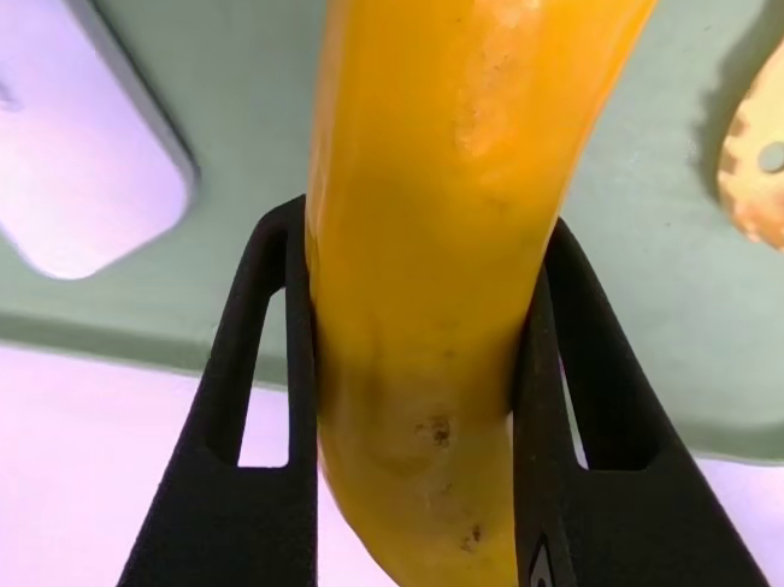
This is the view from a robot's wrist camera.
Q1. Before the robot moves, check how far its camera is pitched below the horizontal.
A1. 70 degrees

